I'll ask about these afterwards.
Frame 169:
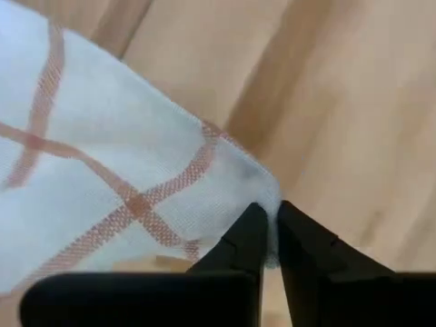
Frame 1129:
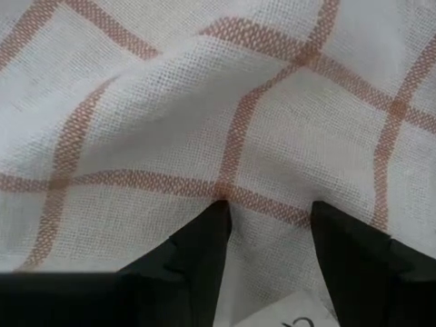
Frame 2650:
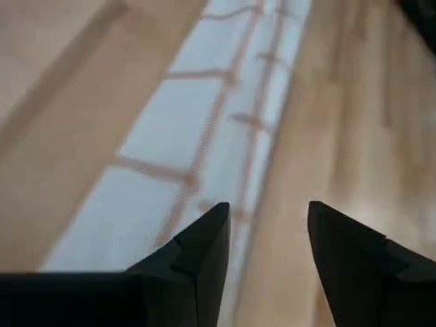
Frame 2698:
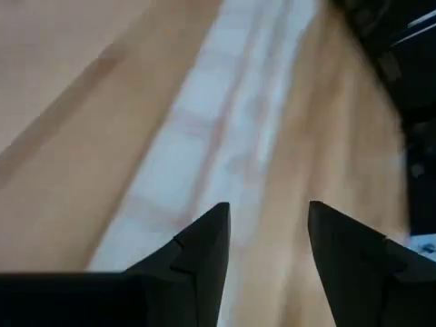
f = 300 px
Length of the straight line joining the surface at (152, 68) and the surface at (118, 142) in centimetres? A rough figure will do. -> Estimated: 7 cm.
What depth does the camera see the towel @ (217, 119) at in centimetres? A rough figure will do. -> The depth is 26 cm.
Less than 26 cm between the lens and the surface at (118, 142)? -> yes
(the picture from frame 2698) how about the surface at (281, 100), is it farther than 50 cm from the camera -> no
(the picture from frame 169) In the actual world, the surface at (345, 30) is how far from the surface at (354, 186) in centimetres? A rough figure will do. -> Estimated: 12 cm.
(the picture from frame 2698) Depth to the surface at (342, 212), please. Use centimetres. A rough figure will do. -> The depth is 37 cm.
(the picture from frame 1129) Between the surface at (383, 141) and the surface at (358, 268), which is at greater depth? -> My answer is the surface at (383, 141).
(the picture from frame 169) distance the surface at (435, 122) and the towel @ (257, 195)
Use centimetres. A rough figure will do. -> That's roughly 21 cm.
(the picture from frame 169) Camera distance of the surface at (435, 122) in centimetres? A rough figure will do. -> Maybe 23 cm.
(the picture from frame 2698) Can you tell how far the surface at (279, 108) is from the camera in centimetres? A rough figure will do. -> About 33 cm.
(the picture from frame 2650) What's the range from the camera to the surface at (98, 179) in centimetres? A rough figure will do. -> That's 15 cm.
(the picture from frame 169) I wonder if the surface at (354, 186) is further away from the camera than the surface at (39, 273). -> yes
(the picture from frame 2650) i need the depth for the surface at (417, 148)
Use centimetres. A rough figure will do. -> Roughly 42 cm.
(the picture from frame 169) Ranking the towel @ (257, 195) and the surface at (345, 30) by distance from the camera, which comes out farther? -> It's the surface at (345, 30).
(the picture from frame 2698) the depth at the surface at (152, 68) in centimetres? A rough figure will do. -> About 23 cm from the camera.
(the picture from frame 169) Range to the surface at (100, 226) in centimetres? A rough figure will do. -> Looks like 15 cm.
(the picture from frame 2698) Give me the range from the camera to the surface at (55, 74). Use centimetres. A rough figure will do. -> 18 cm from the camera.
